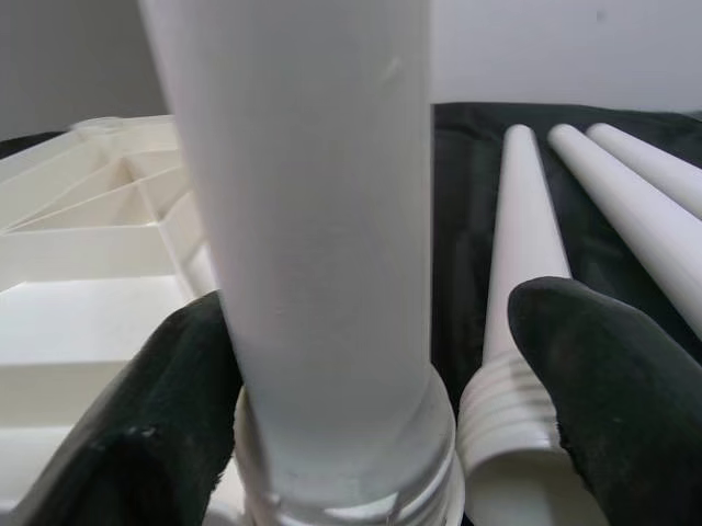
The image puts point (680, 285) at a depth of 17.0 cm.
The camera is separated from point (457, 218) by 26.6 cm.
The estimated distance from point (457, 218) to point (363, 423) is 21.1 cm.
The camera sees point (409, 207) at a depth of 5.8 cm.
